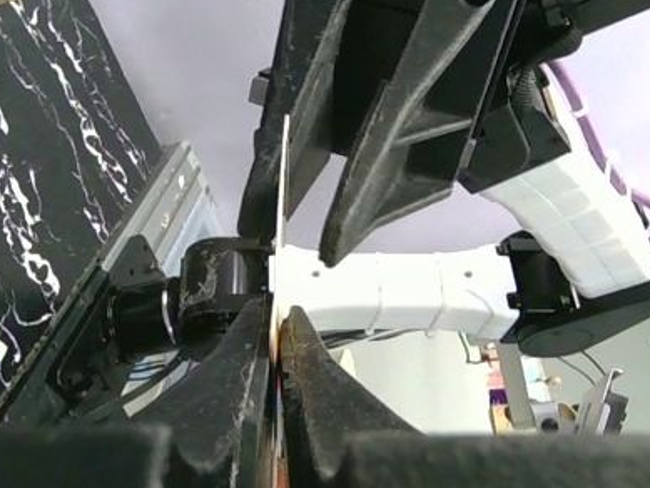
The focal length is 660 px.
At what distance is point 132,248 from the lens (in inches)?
23.75

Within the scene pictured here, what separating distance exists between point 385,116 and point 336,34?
0.097 ft

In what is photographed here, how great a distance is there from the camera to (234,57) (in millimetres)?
715

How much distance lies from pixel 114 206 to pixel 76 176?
0.06m

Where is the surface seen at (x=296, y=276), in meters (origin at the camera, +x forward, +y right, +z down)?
(0.491, -0.022, 0.024)

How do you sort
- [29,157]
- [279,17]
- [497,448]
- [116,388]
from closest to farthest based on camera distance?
[497,448], [29,157], [116,388], [279,17]

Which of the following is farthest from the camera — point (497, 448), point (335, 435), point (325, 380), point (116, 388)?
point (116, 388)

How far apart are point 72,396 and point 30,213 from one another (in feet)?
0.46

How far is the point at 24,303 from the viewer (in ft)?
1.48

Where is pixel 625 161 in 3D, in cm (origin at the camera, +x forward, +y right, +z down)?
(75.2, 33.6, -9.3)

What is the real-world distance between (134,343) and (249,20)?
36.5 centimetres

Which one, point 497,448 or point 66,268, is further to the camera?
point 66,268

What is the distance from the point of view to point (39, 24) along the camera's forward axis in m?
0.54

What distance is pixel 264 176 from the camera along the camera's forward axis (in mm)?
162

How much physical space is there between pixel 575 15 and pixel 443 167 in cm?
7.0

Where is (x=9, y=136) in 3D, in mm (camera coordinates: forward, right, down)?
(473, -236, -81)

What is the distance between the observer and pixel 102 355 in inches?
20.10

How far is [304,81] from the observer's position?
16.5 cm

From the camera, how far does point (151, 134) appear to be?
2.305 feet

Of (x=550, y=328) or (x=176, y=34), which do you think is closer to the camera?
(x=550, y=328)

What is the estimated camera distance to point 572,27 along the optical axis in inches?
8.70

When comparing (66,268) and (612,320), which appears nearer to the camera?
(612,320)

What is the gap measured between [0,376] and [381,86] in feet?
1.19
